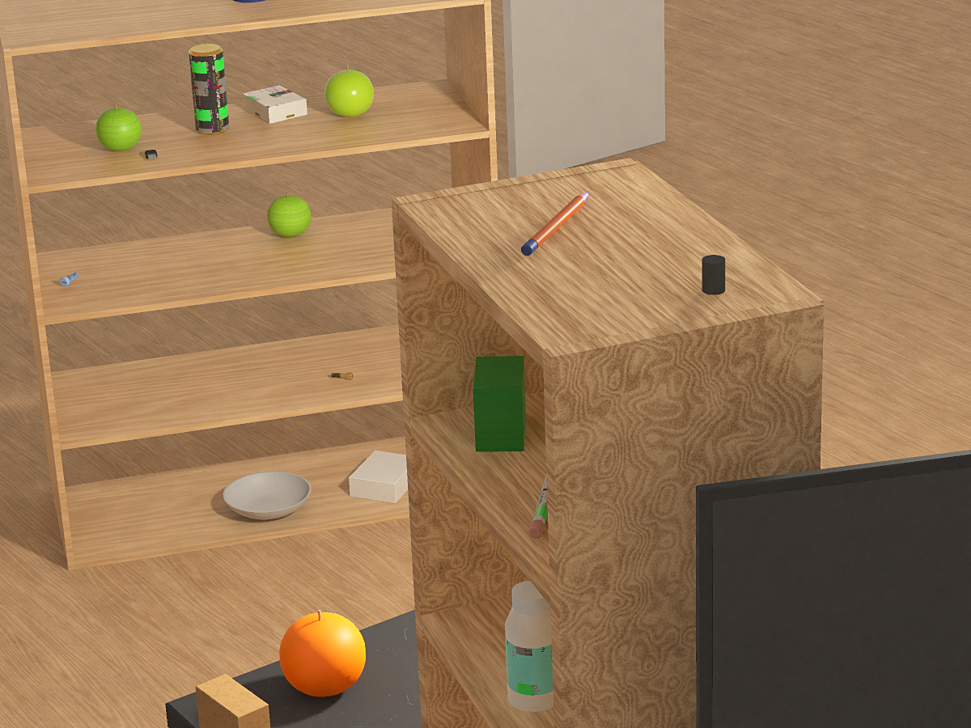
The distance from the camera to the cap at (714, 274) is 1.7 meters.
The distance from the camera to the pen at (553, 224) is 1.8 meters.
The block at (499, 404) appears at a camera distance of 1.9 meters.
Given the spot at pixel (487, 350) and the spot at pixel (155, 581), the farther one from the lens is the spot at pixel (155, 581).
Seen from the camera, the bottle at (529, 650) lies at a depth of 1.9 meters.
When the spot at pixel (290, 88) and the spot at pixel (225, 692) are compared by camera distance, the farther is the spot at pixel (290, 88).
